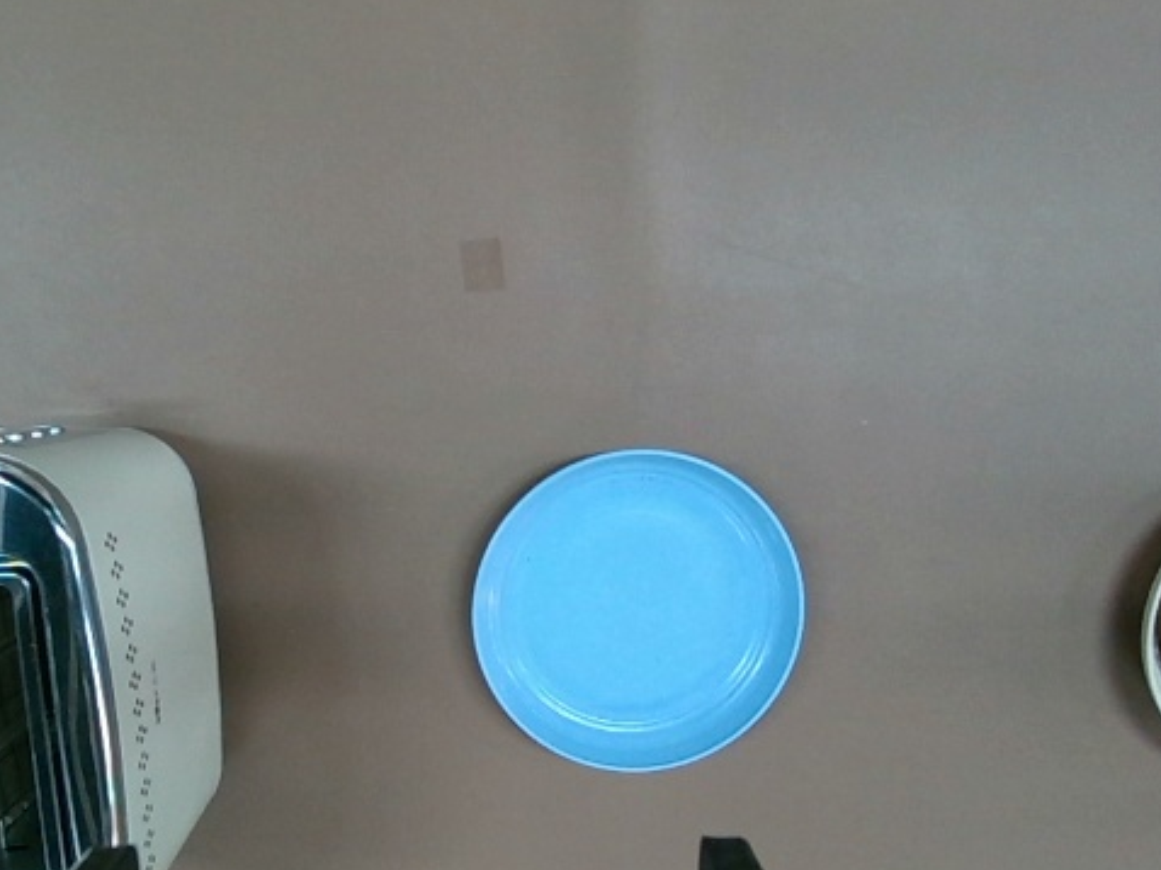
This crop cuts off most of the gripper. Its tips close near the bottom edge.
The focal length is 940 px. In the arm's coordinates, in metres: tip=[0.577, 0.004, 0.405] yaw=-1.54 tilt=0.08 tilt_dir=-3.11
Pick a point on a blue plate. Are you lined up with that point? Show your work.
Blue plate: at (637, 611)
Going straight down, the gripper lands at: (469, 492)
Error right in the picture ≈ 0.101 m
Error up in the picture ≈ -0.074 m
Picture right, in the arm's axes = (cos(yaw), sin(yaw)) = (cos(-1.54), sin(-1.54)) = (0.031, -1.000)
Picture up, in the arm's axes = (-sin(yaw), cos(yaw)) = (1.000, 0.031)
Move = error right × picture right + error up × picture up = 0.101 × (0.031, -1.000) + (-0.074) × (1.000, 0.031) = (-0.071, -0.103) m
New position = tip + move = (0.577, 0.004) + (-0.071, -0.103) = (0.506, -0.099) m
Distance to move = √((-0.071)² + (-0.103)²) = 0.125 m
Lined up (within 0.02 m)? 0.125 ≥ 0.02, so no
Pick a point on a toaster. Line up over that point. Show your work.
Toaster: at (151, 616)
Going straight down, the gripper lands at: (469, 492)
Error right in the picture ≈ -0.153 m
Error up in the picture ≈ -0.039 m
Picture right, in the arm's axes = (cos(yaw), sin(yaw)) = (cos(-1.54), sin(-1.54)) = (0.031, -1.000)
Picture up, in the arm's axes = (-sin(yaw), cos(yaw)) = (1.000, 0.031)
Move = error right × picture right + error up × picture up = -0.153 × (0.031, -1.000) + (-0.039) × (1.000, 0.031) = (-0.044, 0.152) m
New position = tip + move = (0.577, 0.004) + (-0.044, 0.152) = (0.533, 0.156) m
Distance to move = √((-0.044)² + 0.152²) = 0.158 m
Already lined up (within 0.02 m)? 0.158 ≥ 0.02, so no
